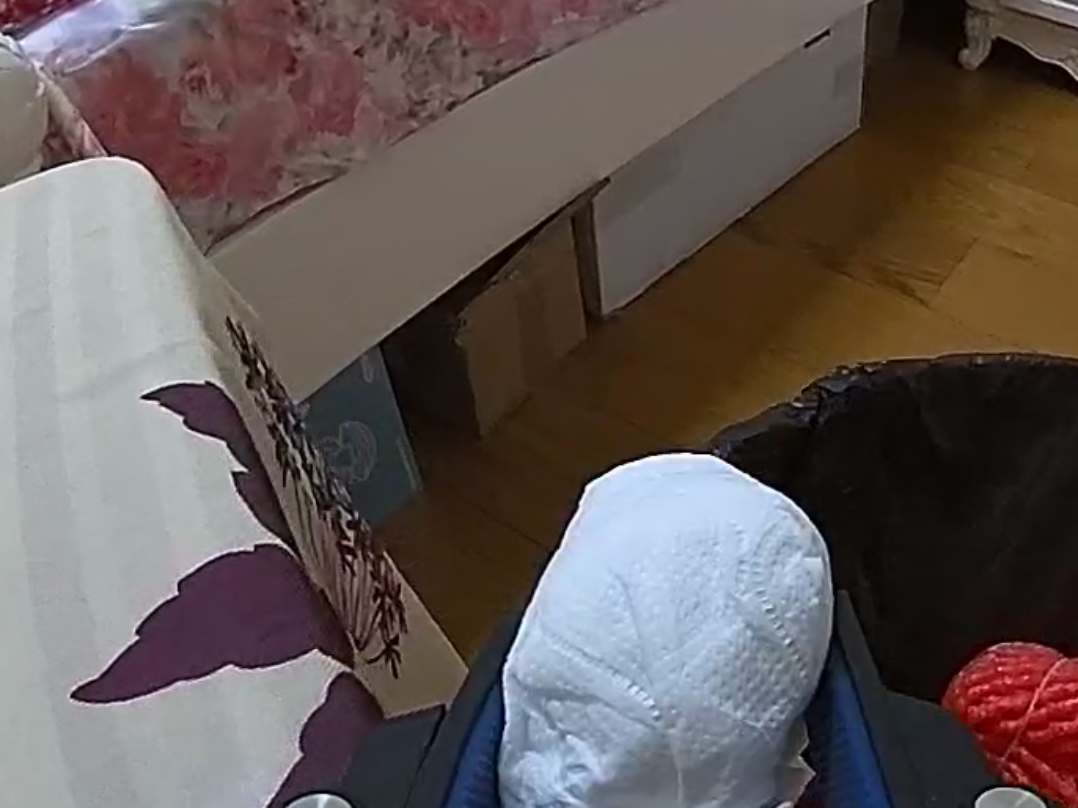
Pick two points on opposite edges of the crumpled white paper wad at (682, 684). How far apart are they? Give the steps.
Real size ≈ 3.4 cm
Edge pixels: (502, 684), (819, 684)
Size in pixels = 819 − 502 = 317 px
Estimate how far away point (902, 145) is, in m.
1.500
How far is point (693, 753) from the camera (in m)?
0.090
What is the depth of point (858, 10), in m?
1.383
